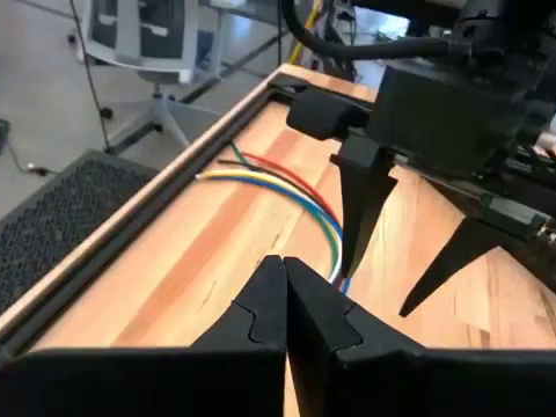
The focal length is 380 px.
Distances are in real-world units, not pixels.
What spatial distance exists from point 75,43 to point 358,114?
297.4cm

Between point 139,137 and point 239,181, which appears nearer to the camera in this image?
point 239,181

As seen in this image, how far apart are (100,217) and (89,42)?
107.9 cm

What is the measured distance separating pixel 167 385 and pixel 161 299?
0.329 meters

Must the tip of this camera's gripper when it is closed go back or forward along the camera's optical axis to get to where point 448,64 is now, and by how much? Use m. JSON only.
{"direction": "forward", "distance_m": 0.076}

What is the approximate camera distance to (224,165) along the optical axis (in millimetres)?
505

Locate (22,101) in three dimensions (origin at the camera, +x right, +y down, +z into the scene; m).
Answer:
(-1.397, -0.587, 1.950)

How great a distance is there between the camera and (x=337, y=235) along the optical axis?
1.443 feet

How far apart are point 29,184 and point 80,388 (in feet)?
5.955

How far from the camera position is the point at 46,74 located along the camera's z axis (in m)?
2.190

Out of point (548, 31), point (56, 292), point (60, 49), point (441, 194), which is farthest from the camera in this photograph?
point (60, 49)

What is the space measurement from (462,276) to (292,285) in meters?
0.405

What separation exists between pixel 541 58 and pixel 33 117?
2.221 m

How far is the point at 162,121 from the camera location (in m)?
1.821

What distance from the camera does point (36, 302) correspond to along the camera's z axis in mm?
297

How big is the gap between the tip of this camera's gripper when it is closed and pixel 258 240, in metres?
0.310

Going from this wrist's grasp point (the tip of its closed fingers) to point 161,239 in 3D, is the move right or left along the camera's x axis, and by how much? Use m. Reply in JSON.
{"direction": "left", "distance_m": 0.127}

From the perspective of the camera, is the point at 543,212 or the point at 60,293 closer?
the point at 543,212

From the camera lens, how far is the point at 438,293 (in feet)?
1.335

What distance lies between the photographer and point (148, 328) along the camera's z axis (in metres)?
0.318

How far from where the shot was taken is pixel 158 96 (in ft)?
5.952

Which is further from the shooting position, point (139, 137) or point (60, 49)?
point (60, 49)

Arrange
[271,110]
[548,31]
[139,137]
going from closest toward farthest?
[548,31] < [271,110] < [139,137]

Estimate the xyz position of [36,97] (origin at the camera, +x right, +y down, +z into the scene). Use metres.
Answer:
(-1.349, -0.619, 1.999)

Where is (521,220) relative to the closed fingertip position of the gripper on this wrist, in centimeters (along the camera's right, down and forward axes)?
(12.0, -1.4, 8.8)

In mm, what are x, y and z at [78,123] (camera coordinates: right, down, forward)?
(-1046, -446, 1893)

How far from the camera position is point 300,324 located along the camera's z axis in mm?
82
